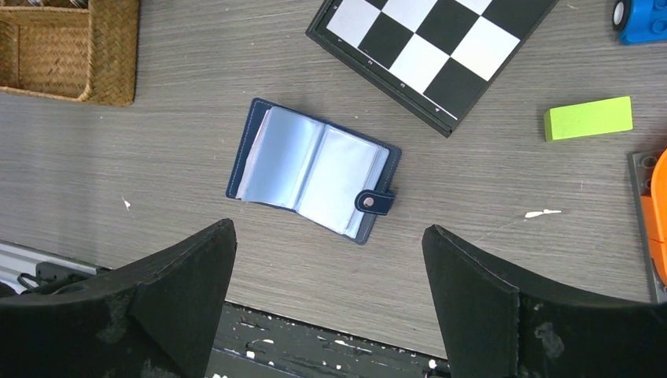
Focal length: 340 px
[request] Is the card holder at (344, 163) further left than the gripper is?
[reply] Nope.
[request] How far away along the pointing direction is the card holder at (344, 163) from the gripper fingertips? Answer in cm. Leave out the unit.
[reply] 15.3
